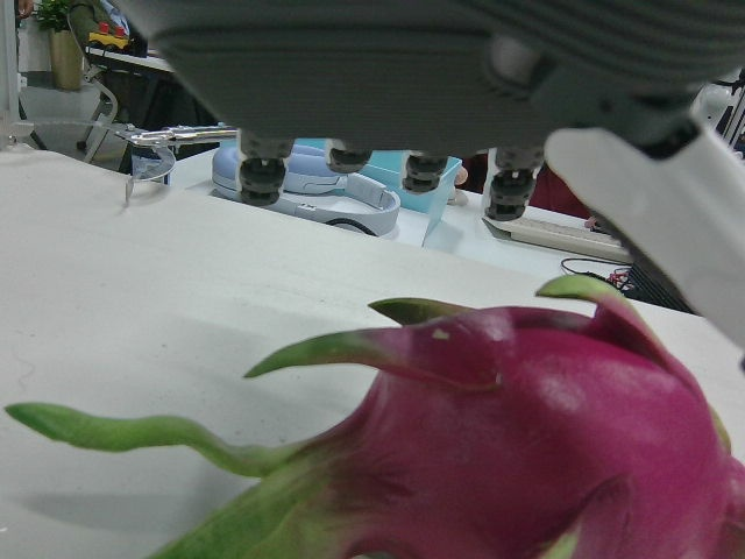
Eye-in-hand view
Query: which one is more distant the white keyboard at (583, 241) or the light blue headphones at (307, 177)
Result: the white keyboard
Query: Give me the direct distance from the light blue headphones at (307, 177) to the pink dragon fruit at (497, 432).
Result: 53.8 cm
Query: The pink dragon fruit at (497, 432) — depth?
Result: 14.0 cm
